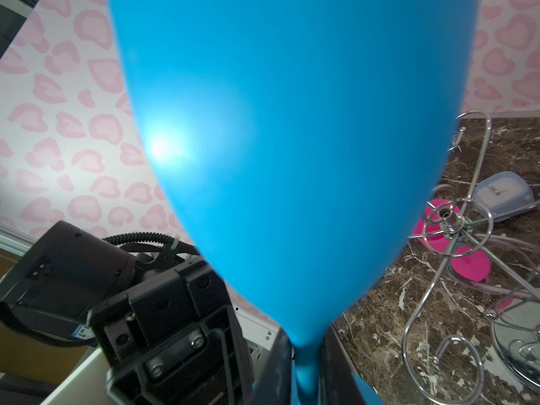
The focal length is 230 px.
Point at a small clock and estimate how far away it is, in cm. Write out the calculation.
Location: (504, 192)
Edges: (491, 176), (512, 210)
Size in the image = √((512 − 491)² + (210 − 176)²) = 40 px
Real size ≈ 8.7 cm
Depth = focal length × real size ÷ size in the image = 230 × 8.7 ÷ 40 = 50.0 cm
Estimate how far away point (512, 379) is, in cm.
35.2
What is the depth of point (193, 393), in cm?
12.4
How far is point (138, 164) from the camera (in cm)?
61.4
